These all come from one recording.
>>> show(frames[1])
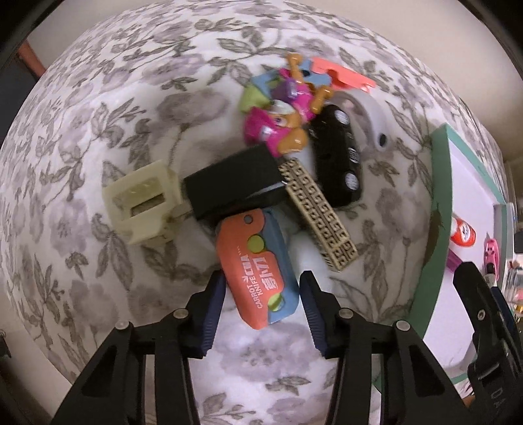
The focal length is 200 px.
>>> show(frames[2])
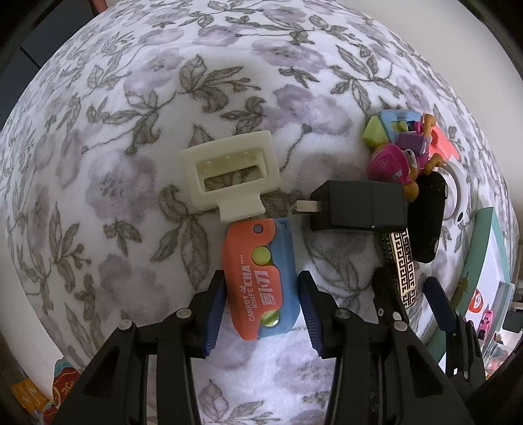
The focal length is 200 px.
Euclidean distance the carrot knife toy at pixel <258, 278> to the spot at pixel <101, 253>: 12.0 centimetres
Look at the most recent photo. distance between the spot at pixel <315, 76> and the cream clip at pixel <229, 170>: 12.5 centimetres
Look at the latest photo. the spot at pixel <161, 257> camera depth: 12.0 centimetres
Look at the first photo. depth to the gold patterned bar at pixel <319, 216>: 12.4 centimetres
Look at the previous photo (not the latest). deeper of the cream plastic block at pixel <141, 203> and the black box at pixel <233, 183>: The cream plastic block
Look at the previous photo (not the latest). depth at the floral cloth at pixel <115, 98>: 14.3 centimetres
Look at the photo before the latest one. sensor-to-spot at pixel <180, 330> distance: 6.9 centimetres
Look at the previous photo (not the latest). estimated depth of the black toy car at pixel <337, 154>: 11.7 centimetres
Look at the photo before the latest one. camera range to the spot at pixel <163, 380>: 4.2 centimetres
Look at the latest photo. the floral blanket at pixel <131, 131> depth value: 12.4 centimetres
